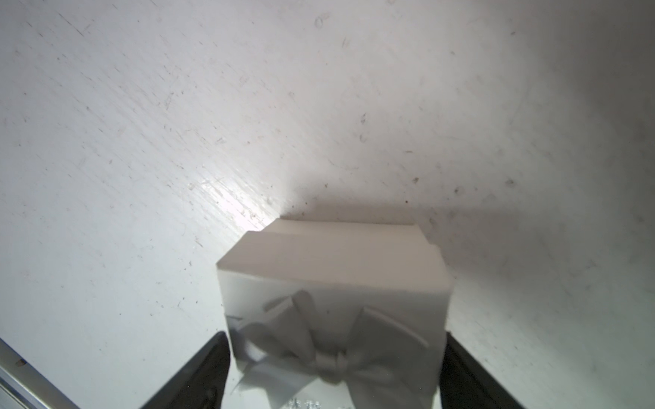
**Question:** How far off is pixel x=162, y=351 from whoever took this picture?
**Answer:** Pixel x=162, y=351 sits about 16.3 centimeters away.

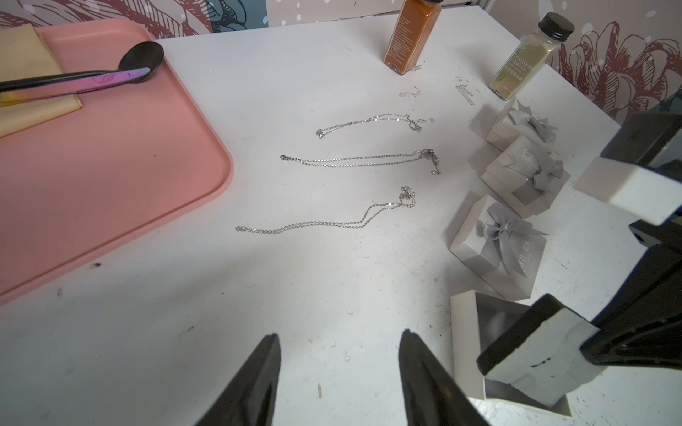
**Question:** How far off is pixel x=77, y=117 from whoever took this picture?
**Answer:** Pixel x=77, y=117 sits about 23.0 centimeters away.

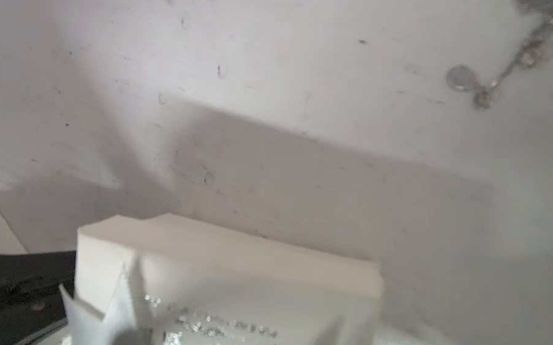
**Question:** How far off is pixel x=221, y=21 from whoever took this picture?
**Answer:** Pixel x=221, y=21 sits about 12.9 centimeters away.

